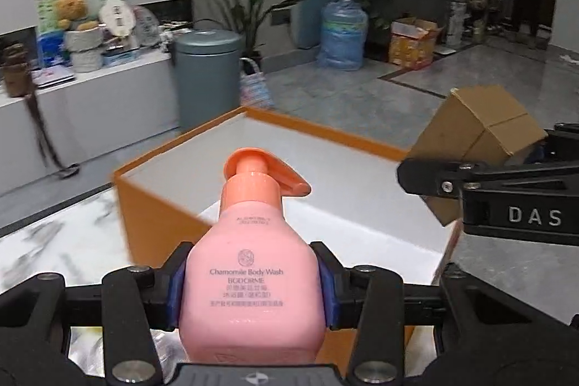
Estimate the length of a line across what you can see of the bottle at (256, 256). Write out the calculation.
Actual span ~ 3.8 cm
Edge pixels: (188, 256), (315, 256)
Span in the image = 315 - 188 = 127 px
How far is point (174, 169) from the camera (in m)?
0.452
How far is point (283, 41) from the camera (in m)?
2.331
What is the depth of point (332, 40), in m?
2.361
